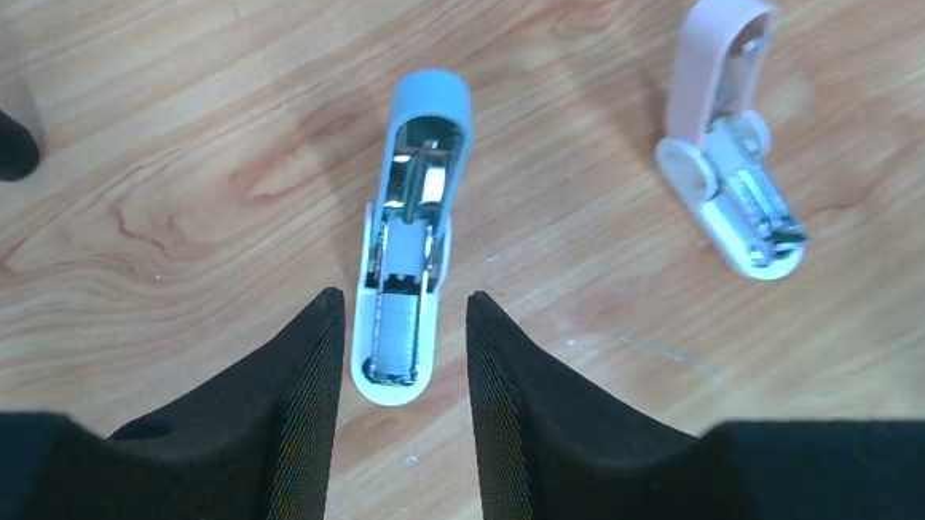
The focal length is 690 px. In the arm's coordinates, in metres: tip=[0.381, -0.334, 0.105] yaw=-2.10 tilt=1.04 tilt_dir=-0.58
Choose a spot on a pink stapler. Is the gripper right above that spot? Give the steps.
Pink stapler: pixel (715, 144)
Spot straight below the gripper: (382, 312)
Gap right in the image: about 0.111 m
Gap up in the image: about 0.059 m
Image right, in the arm's axes = (cos(yaw), sin(yaw)) = (cos(-2.10), sin(-2.10)) = (-0.505, -0.863)
Image up, in the arm's axes = (-sin(yaw), cos(yaw)) = (0.863, -0.505)
Move = gap right * image right + gap up * image up = 0.111 * (-0.505, -0.863) + 0.059 * (0.863, -0.505) = (-0.005, -0.126) m
New position = tip + move = (0.381, -0.334) + (-0.005, -0.126) = (0.376, -0.460) m
Distance to move = sqrt((-0.005)^2 + (-0.126)^2) = 0.126 m
Lined up (within 0.02 m)? 0.126 >= 0.02, so no
